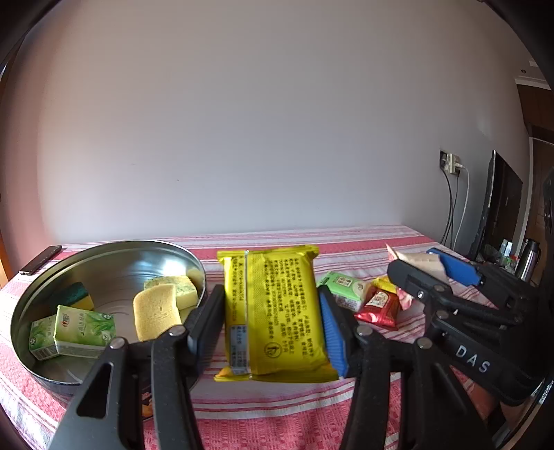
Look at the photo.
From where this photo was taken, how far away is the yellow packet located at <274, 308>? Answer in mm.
~99 millimetres
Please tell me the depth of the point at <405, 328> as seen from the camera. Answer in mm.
~202 millimetres
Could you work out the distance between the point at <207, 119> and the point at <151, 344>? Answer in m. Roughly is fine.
~0.47 metres
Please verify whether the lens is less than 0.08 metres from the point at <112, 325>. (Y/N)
N
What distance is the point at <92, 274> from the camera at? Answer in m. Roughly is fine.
~0.23 metres
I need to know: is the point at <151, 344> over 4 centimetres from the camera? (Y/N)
Y
